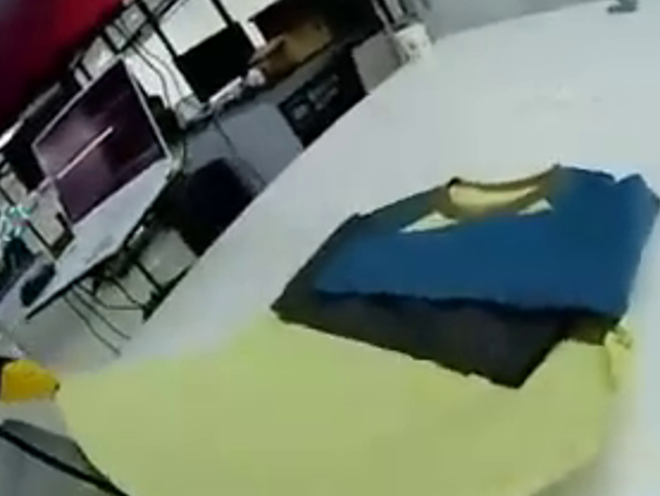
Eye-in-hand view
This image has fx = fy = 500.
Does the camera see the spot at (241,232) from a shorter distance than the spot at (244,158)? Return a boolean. True
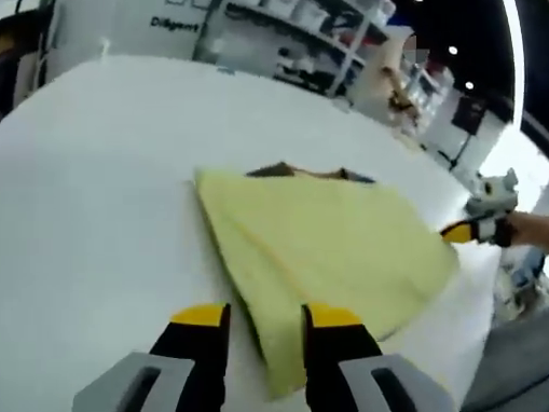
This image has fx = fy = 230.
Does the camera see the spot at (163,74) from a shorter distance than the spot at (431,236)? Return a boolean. False
